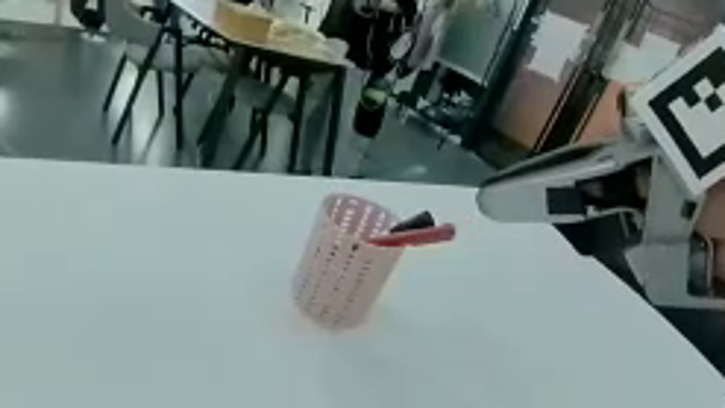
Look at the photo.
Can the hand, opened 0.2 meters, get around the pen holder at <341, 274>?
yes
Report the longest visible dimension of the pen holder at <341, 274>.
around 12.9 centimeters
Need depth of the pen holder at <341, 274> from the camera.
around 38.1 centimeters
